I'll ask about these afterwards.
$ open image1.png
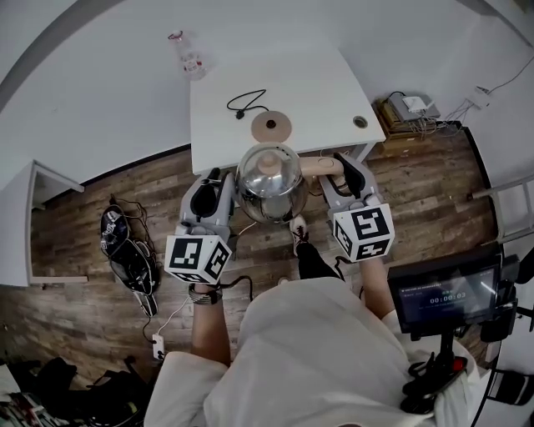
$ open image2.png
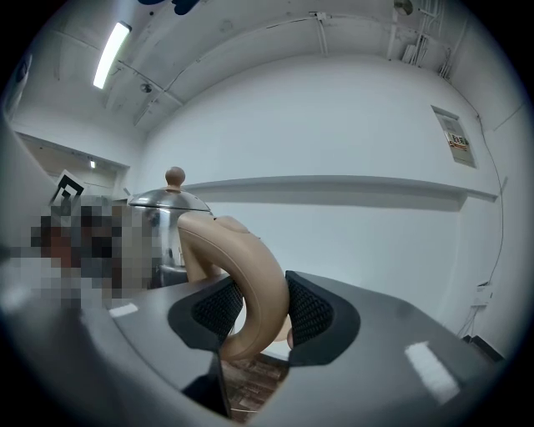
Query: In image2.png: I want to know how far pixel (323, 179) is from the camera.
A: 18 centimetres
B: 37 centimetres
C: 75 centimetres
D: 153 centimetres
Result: C
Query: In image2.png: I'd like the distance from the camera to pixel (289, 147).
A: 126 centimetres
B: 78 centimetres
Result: B
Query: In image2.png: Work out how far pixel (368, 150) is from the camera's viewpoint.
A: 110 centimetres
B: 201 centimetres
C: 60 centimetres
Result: C
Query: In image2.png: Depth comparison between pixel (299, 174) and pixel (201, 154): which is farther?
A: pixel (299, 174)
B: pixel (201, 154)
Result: B
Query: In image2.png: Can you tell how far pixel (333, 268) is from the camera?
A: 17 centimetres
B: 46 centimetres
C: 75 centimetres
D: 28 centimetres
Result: C
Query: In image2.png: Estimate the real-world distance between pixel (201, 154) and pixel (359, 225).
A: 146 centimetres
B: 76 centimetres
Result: A
